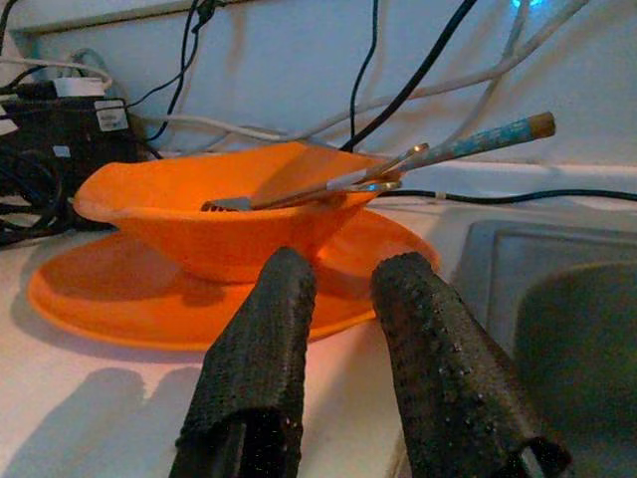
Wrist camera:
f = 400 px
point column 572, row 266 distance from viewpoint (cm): 25.4
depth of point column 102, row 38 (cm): 51.4
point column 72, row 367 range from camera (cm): 17.4
